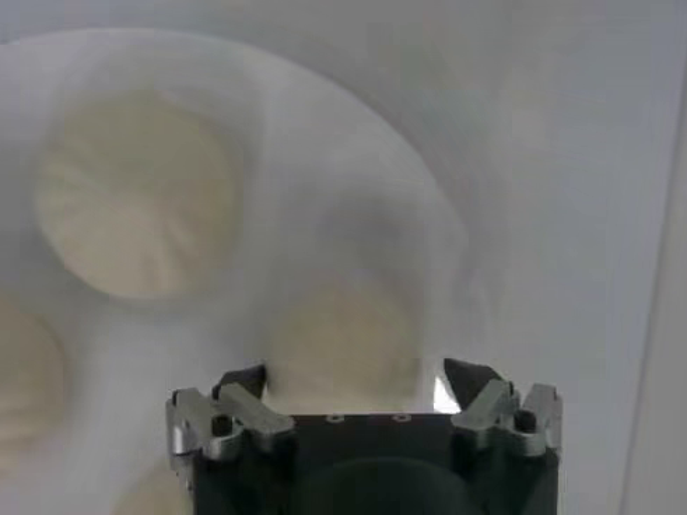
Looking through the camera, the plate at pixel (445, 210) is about twenty-five centimetres away.
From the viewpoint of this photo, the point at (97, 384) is twenty centimetres away.
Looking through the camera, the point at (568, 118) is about thirty-one centimetres away.
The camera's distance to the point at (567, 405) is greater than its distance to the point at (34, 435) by fourteen centimetres.
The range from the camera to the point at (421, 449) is fifteen centimetres.
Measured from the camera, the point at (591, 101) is thirty-two centimetres away.
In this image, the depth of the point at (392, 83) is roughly twenty-six centimetres.
